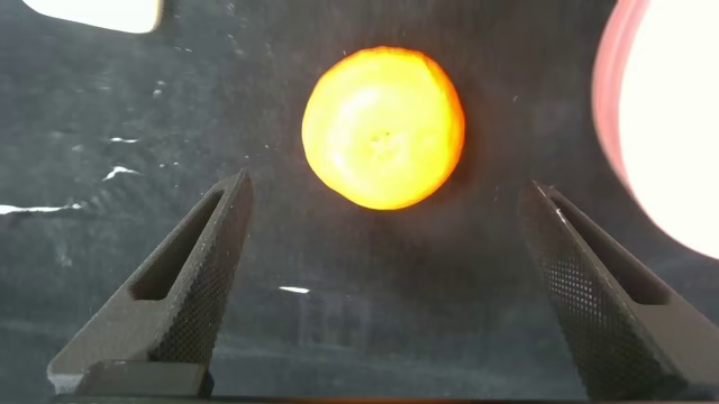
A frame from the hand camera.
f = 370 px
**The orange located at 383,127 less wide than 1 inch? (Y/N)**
N

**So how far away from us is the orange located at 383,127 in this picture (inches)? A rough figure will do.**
It's about 6 inches away.

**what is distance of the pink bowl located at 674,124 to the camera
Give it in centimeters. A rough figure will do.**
Roughly 12 centimeters.

